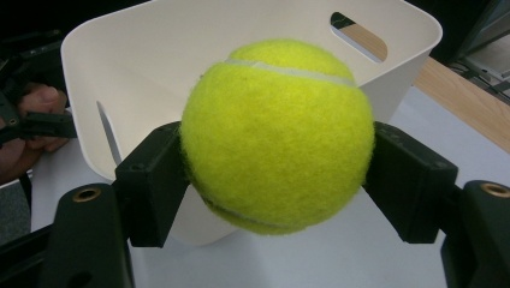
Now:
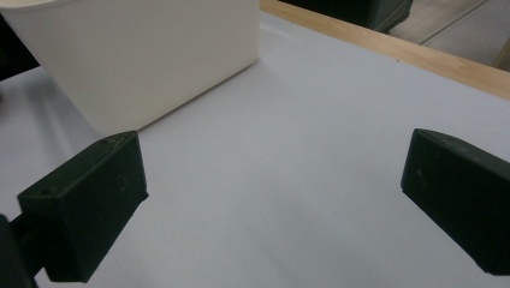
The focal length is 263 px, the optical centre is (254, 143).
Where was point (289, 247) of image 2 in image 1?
out of view
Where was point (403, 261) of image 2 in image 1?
out of view
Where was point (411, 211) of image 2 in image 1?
out of view
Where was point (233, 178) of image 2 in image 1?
out of view
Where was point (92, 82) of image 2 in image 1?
[184, 220]
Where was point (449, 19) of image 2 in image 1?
out of view
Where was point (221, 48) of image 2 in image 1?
hidden
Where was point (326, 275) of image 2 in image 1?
out of view
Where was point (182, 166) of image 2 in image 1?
out of view
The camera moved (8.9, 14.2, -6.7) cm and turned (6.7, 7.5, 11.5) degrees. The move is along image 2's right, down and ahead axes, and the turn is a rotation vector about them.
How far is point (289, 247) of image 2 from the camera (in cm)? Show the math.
In image 1: out of view, so can't triangulate
Depth by eye ≈ 20.0 cm
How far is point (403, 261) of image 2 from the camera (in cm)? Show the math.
In image 1: out of view, so can't triangulate
Depth by eye ≈ 18.6 cm
